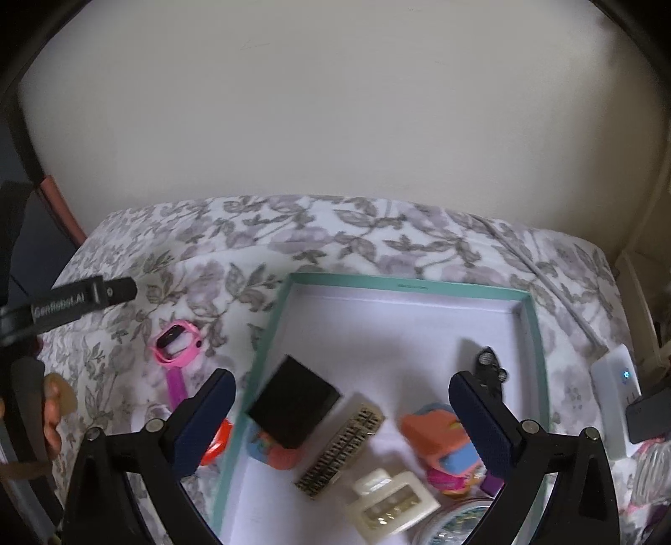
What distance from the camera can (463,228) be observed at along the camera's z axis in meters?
0.285

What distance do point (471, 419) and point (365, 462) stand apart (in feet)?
0.360

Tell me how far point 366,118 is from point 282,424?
337mm

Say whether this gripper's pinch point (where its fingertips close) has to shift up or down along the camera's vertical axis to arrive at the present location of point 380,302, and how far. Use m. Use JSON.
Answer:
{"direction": "up", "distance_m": 0.030}

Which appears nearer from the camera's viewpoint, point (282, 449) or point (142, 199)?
point (282, 449)

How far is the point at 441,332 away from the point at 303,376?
125mm

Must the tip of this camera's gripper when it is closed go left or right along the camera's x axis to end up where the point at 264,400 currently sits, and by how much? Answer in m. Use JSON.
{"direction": "left", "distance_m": 0.048}

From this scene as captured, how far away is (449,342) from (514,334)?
6.7 cm

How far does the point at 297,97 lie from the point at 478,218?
0.289 metres

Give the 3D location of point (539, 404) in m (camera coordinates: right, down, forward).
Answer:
(0.153, 0.084, 0.141)

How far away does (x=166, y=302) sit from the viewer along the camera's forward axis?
0.912 feet

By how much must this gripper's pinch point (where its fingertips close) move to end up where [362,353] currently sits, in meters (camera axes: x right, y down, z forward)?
(0.017, 0.011, 0.079)

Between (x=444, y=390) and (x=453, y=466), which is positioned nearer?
(x=453, y=466)

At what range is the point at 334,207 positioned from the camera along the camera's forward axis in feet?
1.101

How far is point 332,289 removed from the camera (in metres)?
0.239

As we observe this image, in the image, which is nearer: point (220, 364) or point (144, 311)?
point (220, 364)

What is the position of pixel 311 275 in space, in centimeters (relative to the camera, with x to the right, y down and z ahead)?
(-2.6, -1.8, 23.3)

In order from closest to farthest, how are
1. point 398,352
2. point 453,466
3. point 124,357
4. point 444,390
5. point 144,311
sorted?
1. point 453,466
2. point 444,390
3. point 398,352
4. point 124,357
5. point 144,311

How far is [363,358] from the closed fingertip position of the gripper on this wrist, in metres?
0.080

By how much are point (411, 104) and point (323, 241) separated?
0.207 m

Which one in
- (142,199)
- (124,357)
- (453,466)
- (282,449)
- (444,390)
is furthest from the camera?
(142,199)

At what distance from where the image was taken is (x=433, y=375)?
18.8cm

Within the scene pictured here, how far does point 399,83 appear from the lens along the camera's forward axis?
22.3 centimetres

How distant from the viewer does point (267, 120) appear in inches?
11.92

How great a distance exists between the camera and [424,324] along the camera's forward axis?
0.216 m

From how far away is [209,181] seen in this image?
0.417m

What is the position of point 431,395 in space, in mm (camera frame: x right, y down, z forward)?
(70, 77, 179)
